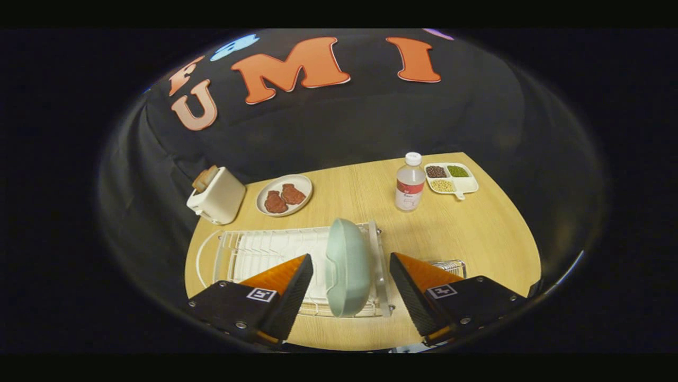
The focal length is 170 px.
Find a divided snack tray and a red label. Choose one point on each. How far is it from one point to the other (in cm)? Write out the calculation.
Divided snack tray: at (464, 184), depth ≈ 41.0 cm
Red label: at (406, 189), depth ≈ 34.1 cm
Difference across the image ≈ 22.0 cm
Depth difference = 41.0 - 34.1 = 6.9 cm
Total distance = √(difference across the image² + depth difference²) = √(22.0² + 6.9²) = 23.1 cm
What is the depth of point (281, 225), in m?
0.469
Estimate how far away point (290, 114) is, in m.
0.494
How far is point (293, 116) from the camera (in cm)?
50.1
